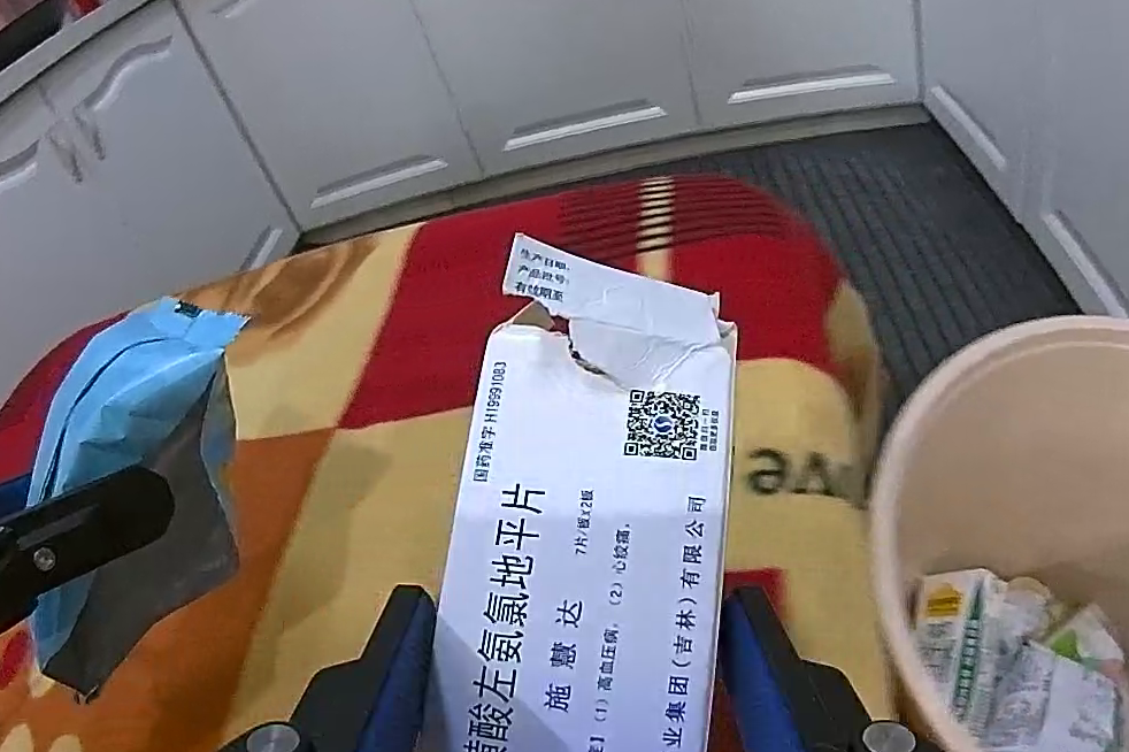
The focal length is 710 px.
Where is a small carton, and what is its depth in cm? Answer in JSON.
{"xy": [568, 706], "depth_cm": 10.0}
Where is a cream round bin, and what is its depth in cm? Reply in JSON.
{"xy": [1118, 462], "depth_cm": 32.0}
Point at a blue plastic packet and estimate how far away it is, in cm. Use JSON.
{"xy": [146, 394], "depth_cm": 13.6}
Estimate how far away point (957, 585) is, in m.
0.370
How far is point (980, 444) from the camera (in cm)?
32.6
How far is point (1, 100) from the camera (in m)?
0.680
